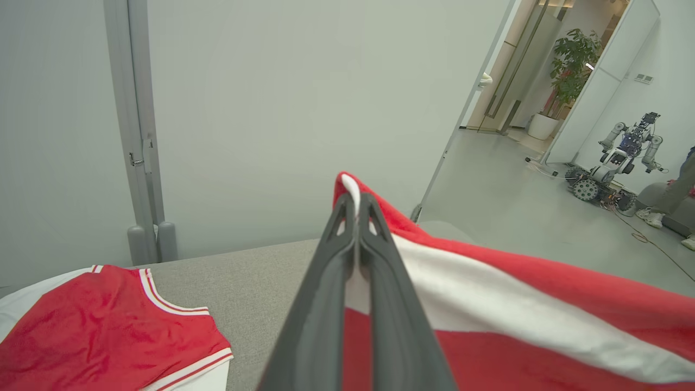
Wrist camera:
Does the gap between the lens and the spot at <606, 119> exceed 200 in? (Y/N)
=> N.
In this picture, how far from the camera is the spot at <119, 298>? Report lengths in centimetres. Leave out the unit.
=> 35.7
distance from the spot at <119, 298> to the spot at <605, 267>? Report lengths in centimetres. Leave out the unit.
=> 220.1
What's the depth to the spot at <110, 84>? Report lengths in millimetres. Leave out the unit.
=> 486
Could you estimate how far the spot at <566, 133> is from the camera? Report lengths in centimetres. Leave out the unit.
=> 265.0
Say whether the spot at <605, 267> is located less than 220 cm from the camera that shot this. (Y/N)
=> Y.
